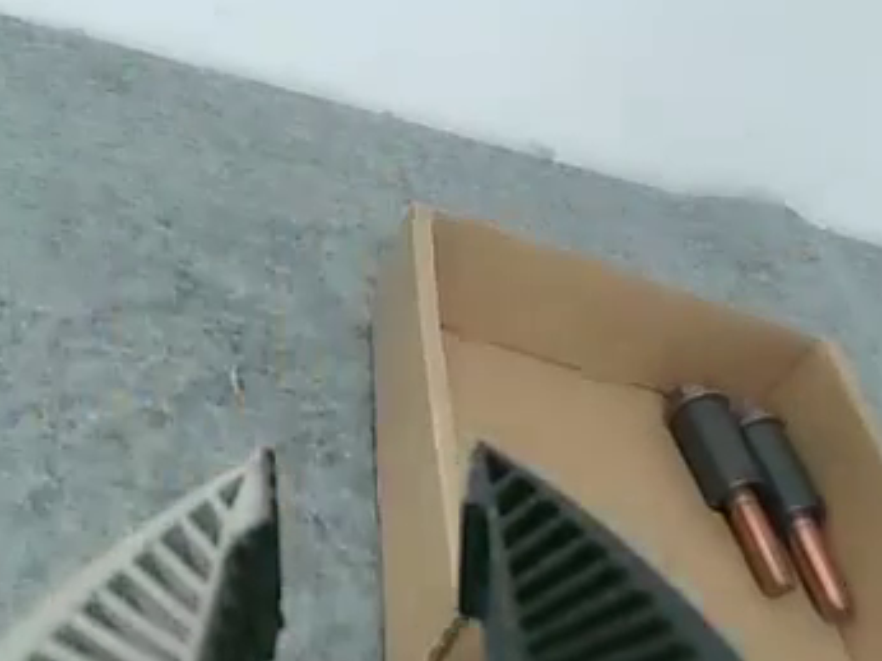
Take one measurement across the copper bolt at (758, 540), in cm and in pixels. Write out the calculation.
Real span ≈ 3.2 cm
Endpoints: (737, 494), (783, 593)
Span in the image = √((783 - 737)² + (593 - 494)²) = 109 px
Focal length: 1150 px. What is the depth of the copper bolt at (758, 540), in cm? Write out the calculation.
Depth = focal length · real span / span in the image = 1150 · 3.2 / 109 = 33.8 cm
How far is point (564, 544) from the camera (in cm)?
11.4
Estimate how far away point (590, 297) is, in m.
0.362
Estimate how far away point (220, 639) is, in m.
0.105
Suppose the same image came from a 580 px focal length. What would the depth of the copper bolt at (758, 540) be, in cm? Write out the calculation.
Depth = focal length · real span / span in the image = 580 · 3.2 / 109 = 17.0 cm
